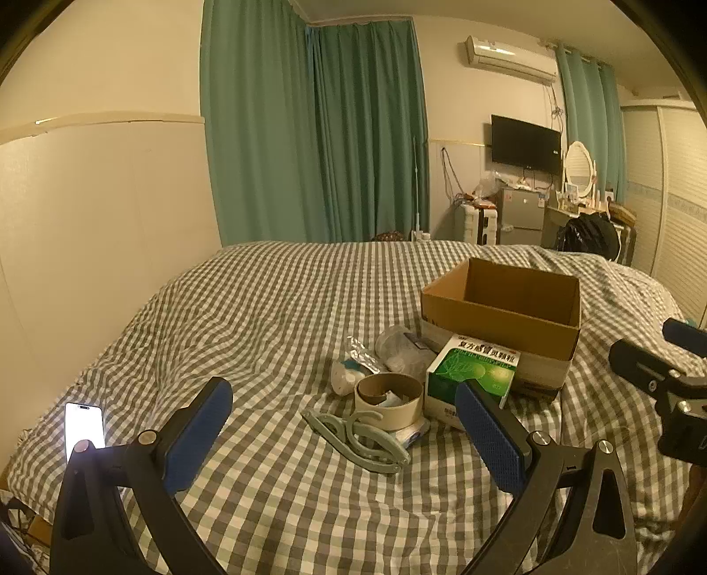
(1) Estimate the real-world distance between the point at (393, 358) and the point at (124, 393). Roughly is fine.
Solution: Roughly 46cm in a straight line.
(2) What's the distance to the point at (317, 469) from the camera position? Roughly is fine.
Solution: That's 22cm.
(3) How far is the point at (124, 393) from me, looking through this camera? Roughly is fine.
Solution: Maybe 34cm.
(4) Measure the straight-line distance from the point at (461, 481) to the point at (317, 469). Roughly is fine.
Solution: The distance is about 14cm.
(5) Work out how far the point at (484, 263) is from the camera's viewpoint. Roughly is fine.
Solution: It's 44cm away.
